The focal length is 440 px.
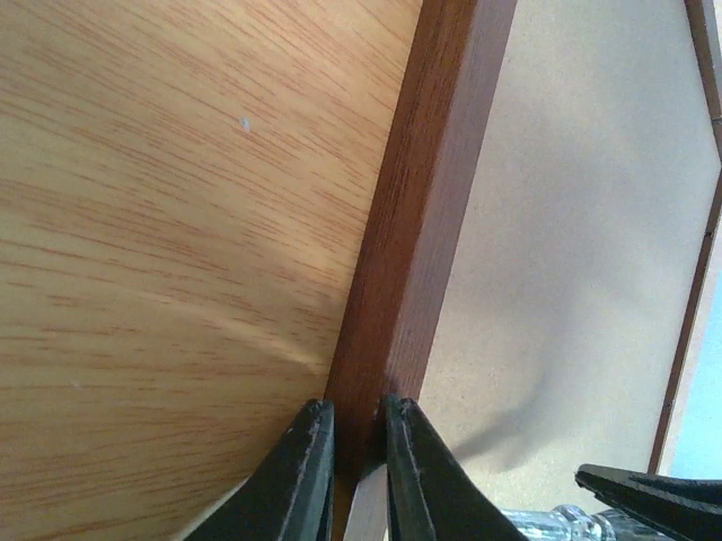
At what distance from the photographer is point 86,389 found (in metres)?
0.07

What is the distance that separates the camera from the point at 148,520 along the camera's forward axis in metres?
0.07

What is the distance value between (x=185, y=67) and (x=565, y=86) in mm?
131

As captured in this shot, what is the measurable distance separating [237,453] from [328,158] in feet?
0.20

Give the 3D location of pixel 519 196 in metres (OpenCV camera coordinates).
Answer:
(0.051, -0.022, 0.139)

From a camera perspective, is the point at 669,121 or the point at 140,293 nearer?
the point at 140,293

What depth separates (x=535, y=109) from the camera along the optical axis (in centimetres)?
13.7

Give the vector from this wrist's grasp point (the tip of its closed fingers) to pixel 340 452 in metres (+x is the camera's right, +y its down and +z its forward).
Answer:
(-0.004, 0.007, 0.002)

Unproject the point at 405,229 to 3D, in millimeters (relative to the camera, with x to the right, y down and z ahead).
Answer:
(10, -8, 94)

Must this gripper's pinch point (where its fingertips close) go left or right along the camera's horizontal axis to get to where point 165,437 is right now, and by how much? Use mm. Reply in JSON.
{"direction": "left", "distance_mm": 34}

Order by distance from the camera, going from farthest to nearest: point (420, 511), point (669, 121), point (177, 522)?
point (669, 121) > point (177, 522) > point (420, 511)

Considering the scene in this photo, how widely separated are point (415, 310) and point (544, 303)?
0.320 feet

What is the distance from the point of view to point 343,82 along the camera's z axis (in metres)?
0.09

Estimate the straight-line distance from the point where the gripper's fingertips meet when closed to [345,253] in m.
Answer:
0.04

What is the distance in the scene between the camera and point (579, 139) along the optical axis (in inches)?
6.52

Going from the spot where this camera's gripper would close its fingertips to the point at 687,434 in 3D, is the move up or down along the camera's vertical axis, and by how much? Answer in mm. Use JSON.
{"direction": "down", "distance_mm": 204}

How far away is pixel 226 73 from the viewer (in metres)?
0.07

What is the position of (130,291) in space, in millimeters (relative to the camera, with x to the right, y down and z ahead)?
(-35, 4, 67)

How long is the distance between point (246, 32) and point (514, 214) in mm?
98

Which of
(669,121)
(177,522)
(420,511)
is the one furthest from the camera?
(669,121)

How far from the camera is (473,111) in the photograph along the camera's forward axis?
97 mm

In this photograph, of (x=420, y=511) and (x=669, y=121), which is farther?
(x=669, y=121)

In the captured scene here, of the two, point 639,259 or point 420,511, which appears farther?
point 639,259

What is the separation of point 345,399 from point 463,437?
6.6 cm

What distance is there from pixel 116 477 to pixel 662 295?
376 millimetres

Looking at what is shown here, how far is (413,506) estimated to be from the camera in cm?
6.1

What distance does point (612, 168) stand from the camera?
198 millimetres
